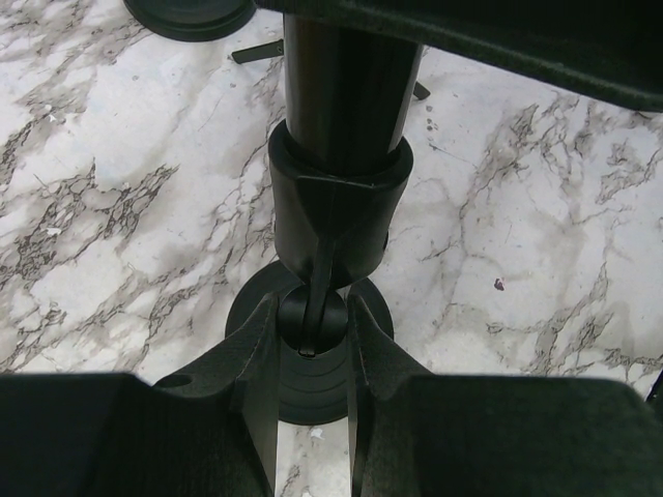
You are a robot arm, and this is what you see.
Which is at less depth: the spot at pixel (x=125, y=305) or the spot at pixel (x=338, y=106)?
The nearer one is the spot at pixel (x=338, y=106).
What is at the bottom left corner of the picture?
A dark gripper finger
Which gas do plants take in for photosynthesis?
Carbon dioxide
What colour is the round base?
The round base is black.
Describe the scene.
A camera looks down past two dark gripper fingers at a black upright post or cylinder with a collar and a round base. It stands on a white surface with grey marble-like veining. Part of another round black object shows at the top left, and a dark shape covers the top right.
